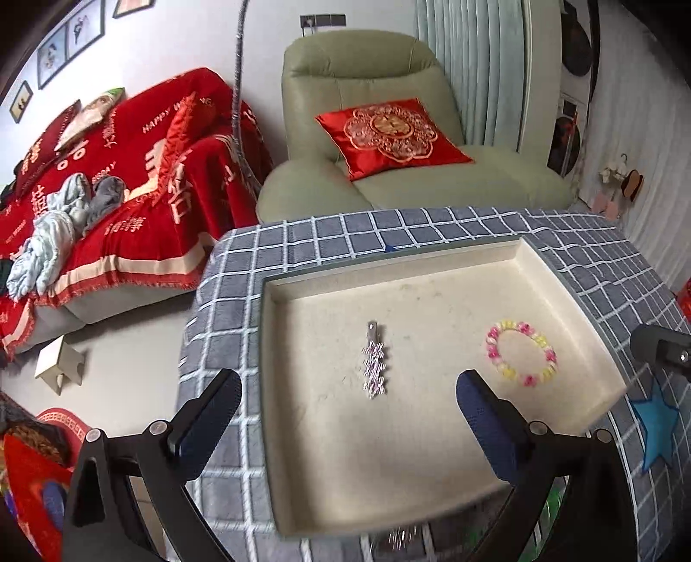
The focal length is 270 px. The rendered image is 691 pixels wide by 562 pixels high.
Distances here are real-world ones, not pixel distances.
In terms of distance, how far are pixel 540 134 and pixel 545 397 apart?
52.23 inches

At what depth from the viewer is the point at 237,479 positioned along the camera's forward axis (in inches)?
5.80

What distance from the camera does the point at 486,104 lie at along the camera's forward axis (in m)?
0.845

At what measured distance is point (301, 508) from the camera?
0.131 meters

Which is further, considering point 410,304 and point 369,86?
point 369,86

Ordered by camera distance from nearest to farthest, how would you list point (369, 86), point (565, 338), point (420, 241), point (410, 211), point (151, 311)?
point (565, 338), point (420, 241), point (410, 211), point (369, 86), point (151, 311)

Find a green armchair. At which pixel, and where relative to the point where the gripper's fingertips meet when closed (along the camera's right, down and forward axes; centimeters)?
(367, 87), offset (7.8, -89.3, 71.9)

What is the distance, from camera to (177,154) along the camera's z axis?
25.50 inches

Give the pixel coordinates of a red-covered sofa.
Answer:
(109, 169)

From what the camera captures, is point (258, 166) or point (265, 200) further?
point (258, 166)

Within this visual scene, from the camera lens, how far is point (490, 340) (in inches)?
8.15

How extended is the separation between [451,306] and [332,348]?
117 mm

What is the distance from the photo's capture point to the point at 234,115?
1.741 feet

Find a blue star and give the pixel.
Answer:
(657, 424)

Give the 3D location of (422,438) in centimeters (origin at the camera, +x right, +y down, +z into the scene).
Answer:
(5.1, 9.8, 16.1)

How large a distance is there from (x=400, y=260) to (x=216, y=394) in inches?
8.14

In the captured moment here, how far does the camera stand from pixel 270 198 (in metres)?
0.572

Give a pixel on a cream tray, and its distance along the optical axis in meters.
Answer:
(270, 346), 0.206 meters

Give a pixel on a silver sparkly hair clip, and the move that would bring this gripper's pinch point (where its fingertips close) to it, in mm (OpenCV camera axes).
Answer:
(375, 368), offset (21, 21, 70)

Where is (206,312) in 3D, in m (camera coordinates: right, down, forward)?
(-0.149, 0.018, 0.251)

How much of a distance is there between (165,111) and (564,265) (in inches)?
61.03

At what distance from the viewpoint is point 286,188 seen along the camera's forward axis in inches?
23.20
